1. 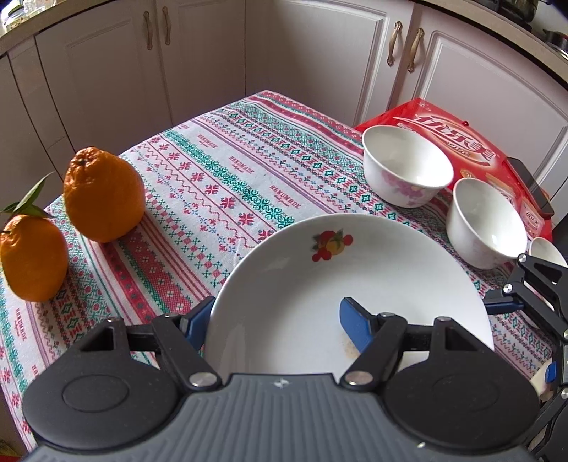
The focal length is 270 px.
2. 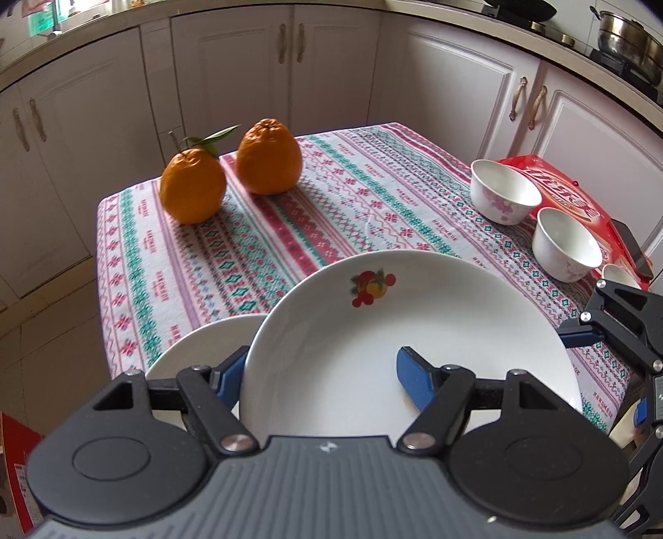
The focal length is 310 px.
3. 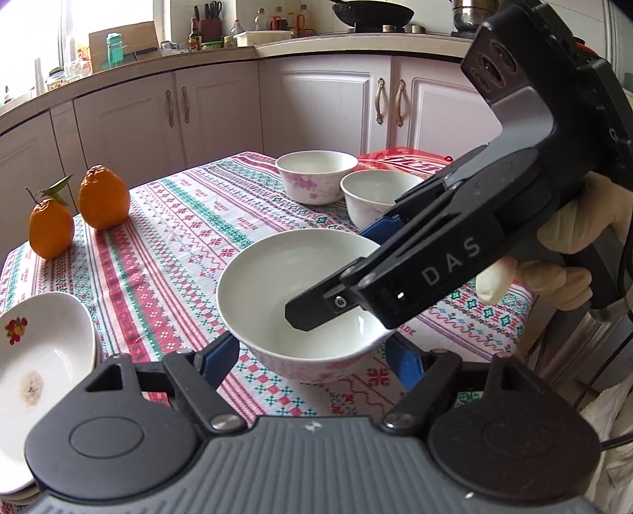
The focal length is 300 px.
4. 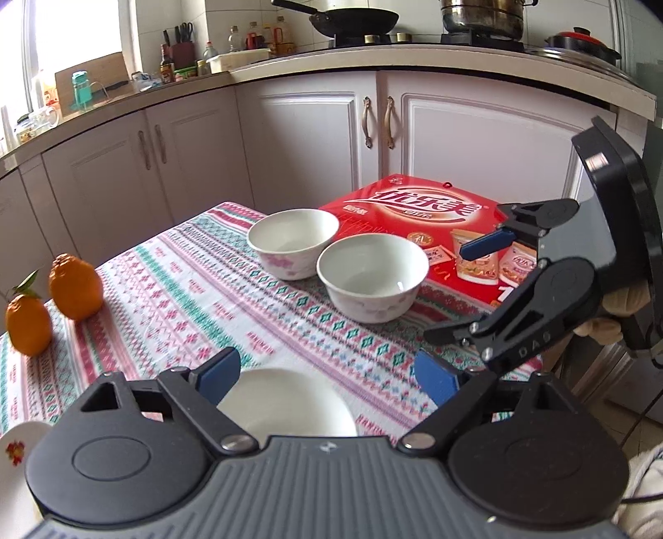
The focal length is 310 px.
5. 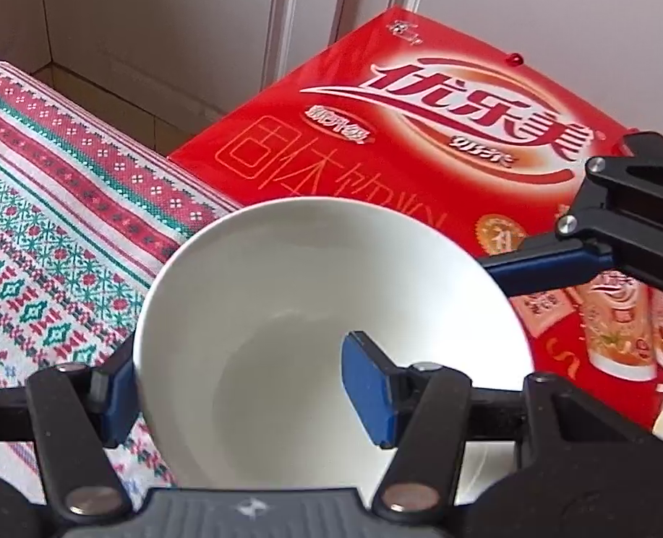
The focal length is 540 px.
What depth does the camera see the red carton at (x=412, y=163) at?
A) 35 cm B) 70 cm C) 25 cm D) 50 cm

A

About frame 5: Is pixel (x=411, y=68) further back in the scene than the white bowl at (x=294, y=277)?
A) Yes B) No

A

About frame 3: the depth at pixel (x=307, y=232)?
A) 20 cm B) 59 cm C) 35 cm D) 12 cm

A

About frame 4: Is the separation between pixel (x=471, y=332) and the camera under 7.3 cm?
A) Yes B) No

B

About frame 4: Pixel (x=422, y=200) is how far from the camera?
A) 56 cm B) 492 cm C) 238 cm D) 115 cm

A

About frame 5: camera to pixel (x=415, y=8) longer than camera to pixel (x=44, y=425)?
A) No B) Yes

B

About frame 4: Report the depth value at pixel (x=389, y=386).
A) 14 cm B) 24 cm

B

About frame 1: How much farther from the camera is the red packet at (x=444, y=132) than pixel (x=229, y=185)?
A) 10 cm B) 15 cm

B

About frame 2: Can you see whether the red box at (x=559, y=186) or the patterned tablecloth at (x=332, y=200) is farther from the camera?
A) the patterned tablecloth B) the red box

B

